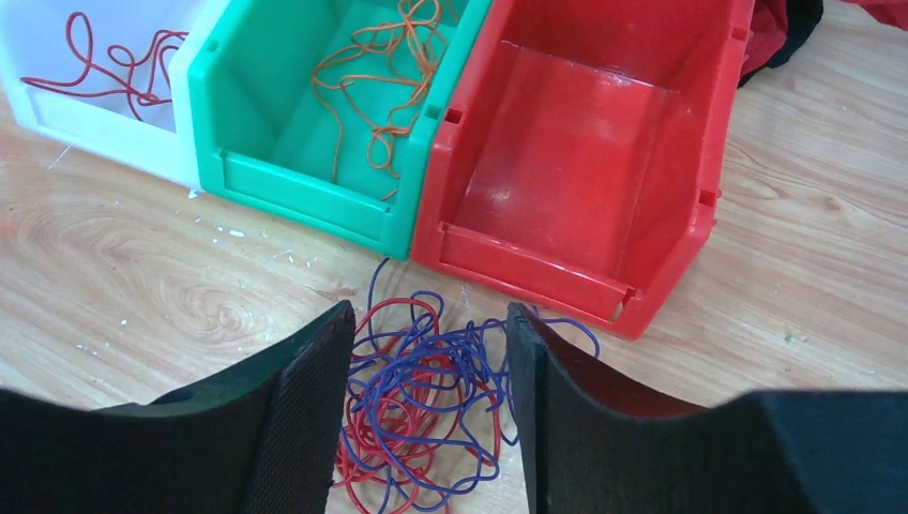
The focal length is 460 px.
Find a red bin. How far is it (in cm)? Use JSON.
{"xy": [565, 218], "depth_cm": 27.0}
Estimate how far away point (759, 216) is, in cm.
27.0
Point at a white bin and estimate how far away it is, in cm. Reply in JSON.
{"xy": [92, 123], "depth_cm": 25.2}
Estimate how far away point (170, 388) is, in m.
0.249
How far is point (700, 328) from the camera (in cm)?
25.2
